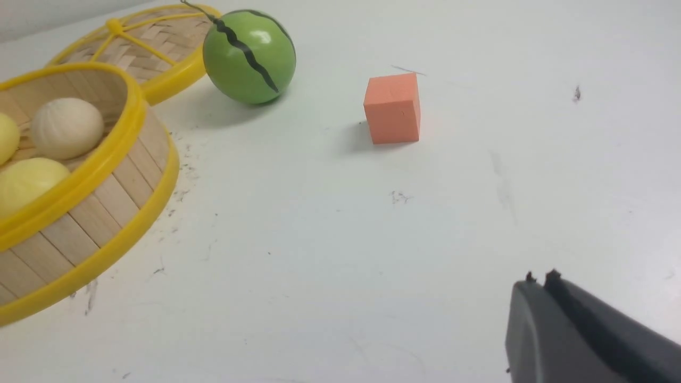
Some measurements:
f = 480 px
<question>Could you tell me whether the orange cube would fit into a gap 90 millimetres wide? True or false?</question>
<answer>true</answer>
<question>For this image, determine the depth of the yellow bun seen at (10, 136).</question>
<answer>390 millimetres</answer>
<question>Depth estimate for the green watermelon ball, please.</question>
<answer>367 millimetres</answer>
